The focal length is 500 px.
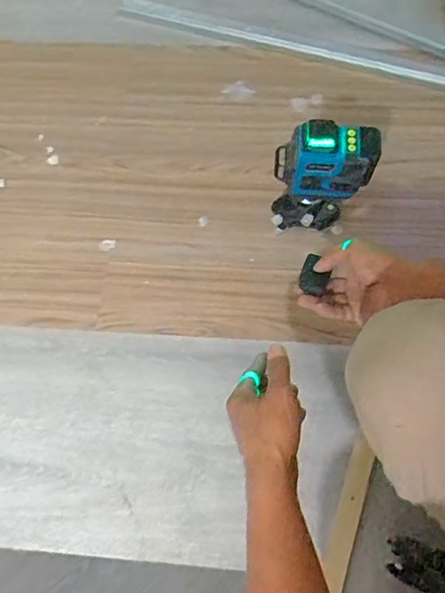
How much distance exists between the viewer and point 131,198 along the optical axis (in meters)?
0.85

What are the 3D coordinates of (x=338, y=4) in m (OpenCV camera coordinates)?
(0.227, -0.575, 0.948)

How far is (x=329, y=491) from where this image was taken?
0.66m

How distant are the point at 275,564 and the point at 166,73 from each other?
2.782 ft

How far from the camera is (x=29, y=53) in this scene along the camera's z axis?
96.8 centimetres

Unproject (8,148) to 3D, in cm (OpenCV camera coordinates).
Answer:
(-39.0, -26.9, 89.1)

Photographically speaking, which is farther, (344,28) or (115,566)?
(344,28)

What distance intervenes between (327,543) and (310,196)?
46.3cm

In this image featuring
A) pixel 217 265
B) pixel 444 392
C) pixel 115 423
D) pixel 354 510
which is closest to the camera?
pixel 444 392

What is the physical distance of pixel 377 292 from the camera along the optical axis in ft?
1.78

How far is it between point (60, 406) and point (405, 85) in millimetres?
815

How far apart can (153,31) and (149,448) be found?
0.80m

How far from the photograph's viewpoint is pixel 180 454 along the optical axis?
2.311ft

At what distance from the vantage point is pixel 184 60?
37.30 inches

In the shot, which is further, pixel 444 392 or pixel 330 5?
pixel 330 5

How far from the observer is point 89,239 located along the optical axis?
82.9cm

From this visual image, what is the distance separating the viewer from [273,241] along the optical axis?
804 millimetres

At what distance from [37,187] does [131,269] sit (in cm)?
24.1

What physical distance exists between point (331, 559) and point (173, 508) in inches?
8.31

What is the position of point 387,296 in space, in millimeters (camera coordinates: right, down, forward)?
(176, 0, 536)

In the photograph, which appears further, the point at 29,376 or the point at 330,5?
the point at 330,5

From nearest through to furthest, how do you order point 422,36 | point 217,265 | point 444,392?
point 444,392 < point 217,265 < point 422,36

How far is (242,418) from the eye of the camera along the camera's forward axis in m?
0.47
